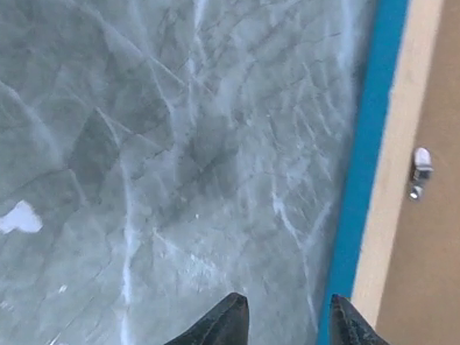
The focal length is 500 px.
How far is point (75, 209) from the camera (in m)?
0.17
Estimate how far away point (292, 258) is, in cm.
20.9
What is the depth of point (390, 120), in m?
0.19
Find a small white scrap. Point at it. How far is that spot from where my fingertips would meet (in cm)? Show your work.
Where the fingertips would meet: at (286, 303), depth: about 14.9 cm
Small white scrap: at (22, 220), depth: about 16.1 cm
Ahead = object depth - fingertip depth = 16.1 - 14.9 = 1.2 cm
Right of the fingertips: about -8.6 cm
Down from the fingertips: about -2.5 cm
Straight-line distance = sqrt(ahead^2 + right^2 + down^2) = sqrt(1.2^2 + (-8.6)^2 + (-2.5)^2) = 9.0 cm
